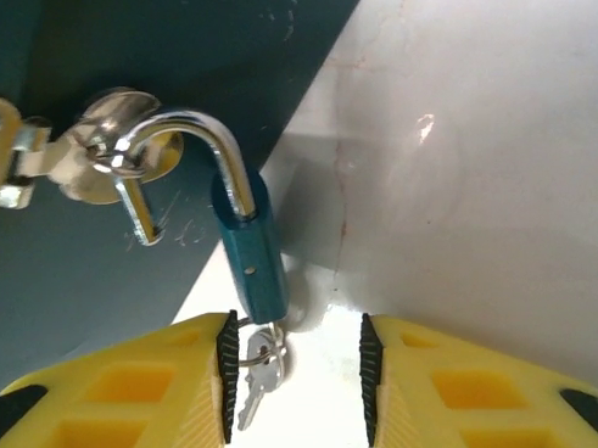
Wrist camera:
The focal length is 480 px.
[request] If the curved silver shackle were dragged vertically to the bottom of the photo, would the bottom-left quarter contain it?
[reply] Yes.
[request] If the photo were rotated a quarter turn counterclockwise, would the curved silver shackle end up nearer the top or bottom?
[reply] Bottom.
